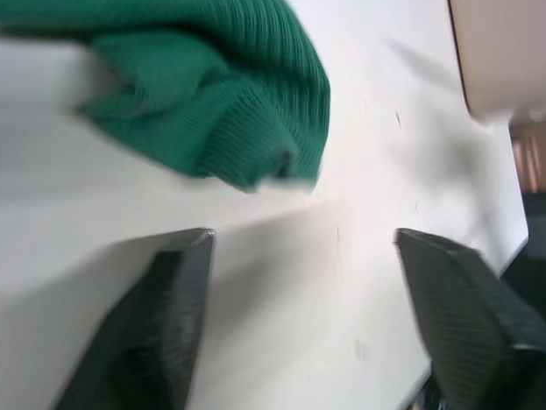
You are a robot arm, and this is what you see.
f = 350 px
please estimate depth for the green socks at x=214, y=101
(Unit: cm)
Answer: Around 9.2cm
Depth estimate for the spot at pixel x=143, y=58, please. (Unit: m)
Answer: Around 0.068m
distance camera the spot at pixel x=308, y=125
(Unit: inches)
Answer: Around 4.5in
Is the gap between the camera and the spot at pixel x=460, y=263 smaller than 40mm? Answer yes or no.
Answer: No
